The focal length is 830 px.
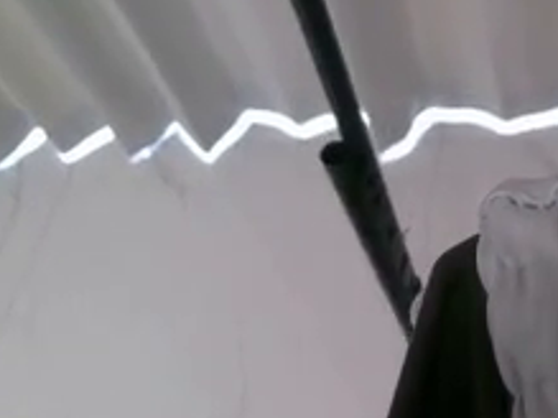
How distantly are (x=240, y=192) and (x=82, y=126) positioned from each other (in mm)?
401

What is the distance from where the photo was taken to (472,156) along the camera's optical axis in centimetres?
154.4

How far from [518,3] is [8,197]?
1.115 meters

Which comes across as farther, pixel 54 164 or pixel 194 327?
pixel 54 164

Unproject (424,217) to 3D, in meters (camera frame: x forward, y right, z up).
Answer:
(1.500, 0.268, -0.017)

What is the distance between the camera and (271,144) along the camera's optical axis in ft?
5.600

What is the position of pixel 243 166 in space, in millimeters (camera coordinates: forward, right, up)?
(1698, -63, 80)

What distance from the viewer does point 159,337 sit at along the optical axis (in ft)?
4.995

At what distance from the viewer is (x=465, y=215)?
146.2 centimetres

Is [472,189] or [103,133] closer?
[472,189]

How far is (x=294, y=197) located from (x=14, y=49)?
1.930ft

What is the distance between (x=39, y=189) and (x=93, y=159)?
125 mm

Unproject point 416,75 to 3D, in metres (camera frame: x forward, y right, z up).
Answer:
(1.544, 0.259, 0.247)

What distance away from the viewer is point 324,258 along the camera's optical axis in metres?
1.510

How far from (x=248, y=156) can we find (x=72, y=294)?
42.7cm

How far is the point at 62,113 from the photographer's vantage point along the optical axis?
1817mm

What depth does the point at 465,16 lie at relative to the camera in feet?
4.604

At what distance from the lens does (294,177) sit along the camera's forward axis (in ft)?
5.394

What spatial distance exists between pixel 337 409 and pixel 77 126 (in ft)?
2.878

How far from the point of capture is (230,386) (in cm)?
141.5
